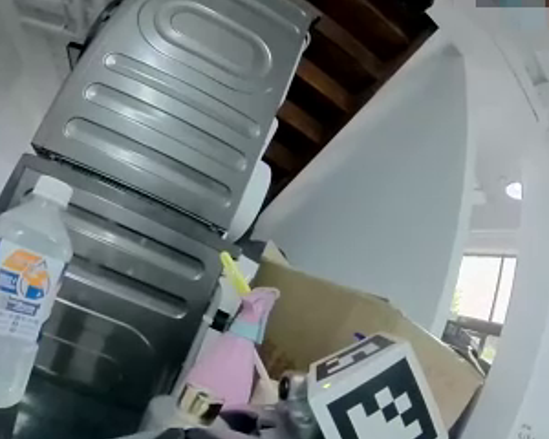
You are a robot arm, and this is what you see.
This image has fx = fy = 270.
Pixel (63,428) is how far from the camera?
I'd say 14.2 centimeters.
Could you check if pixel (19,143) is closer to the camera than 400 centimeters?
Yes
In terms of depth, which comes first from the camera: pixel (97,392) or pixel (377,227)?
The closer one is pixel (97,392).
